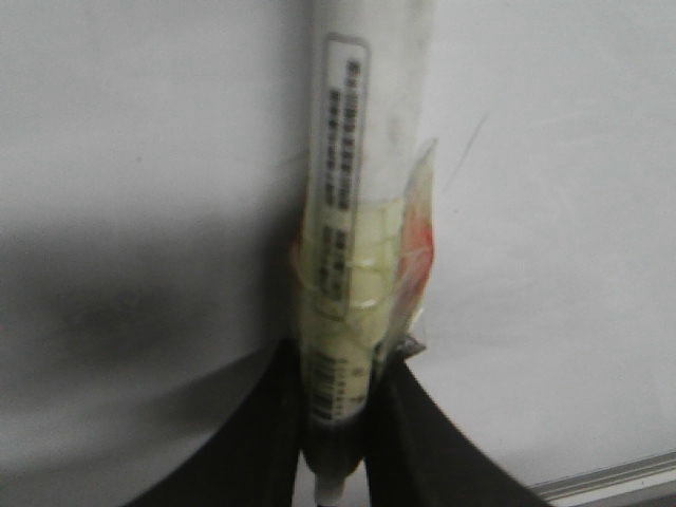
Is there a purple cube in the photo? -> No
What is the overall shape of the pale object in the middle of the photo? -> Long and narrow
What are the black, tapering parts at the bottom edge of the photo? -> They appear to be the fingers of the gripper.
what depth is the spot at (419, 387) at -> Maybe 93 millimetres.
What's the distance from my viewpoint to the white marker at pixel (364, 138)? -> Somewhere near 68 millimetres.
